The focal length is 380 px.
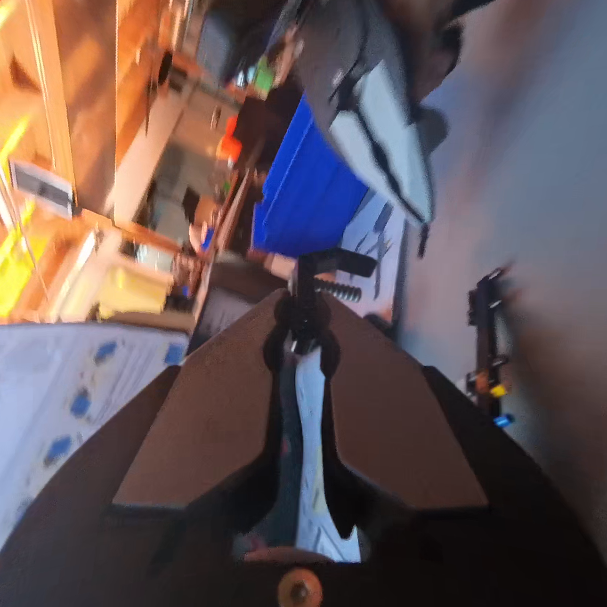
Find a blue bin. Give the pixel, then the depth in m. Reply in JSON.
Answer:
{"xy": [307, 181], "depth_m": 0.468}

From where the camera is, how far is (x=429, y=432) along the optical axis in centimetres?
7.5

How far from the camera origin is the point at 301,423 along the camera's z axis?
0.369 m

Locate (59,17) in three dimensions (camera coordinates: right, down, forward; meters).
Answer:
(-2.454, -2.838, 4.092)

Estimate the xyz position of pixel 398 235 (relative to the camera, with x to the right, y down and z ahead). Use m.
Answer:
(0.090, -0.059, 0.360)

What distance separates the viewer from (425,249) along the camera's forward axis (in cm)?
31.1

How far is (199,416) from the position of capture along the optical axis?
3.12 inches

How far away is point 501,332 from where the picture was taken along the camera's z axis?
20.8 centimetres

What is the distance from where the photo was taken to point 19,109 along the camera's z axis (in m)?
4.666

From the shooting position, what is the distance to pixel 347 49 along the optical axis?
0.822 ft

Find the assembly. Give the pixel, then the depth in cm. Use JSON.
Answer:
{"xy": [488, 333], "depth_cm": 19.7}

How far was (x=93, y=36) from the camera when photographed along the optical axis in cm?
423.4

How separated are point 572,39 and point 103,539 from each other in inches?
13.59

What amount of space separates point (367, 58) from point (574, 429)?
0.234 metres

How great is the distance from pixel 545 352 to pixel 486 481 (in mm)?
141
